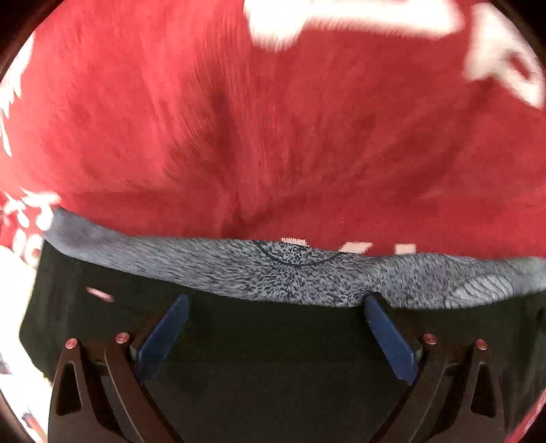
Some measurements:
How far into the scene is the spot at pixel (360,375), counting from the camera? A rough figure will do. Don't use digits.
Nine centimetres.
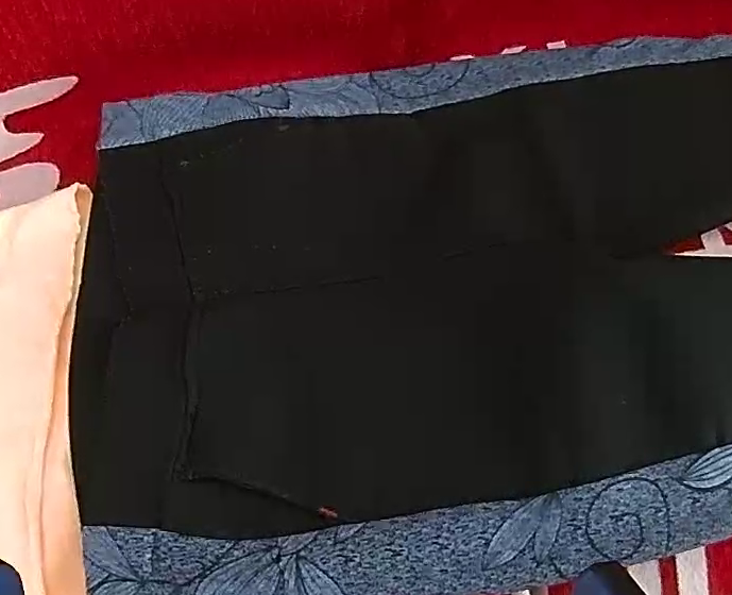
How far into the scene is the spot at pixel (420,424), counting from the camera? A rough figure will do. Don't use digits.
Thirty-three centimetres.
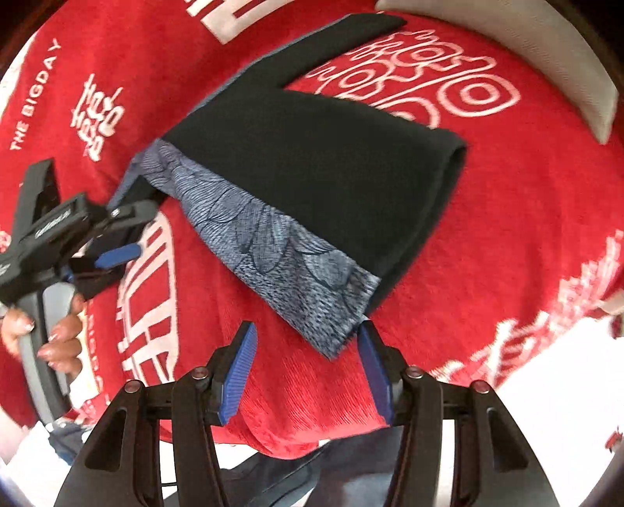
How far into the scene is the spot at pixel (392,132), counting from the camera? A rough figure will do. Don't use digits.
Twelve centimetres.
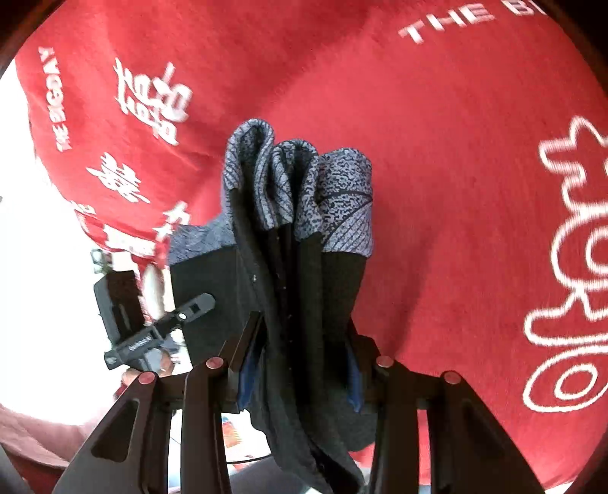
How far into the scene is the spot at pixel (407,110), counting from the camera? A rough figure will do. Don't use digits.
Thirteen centimetres.
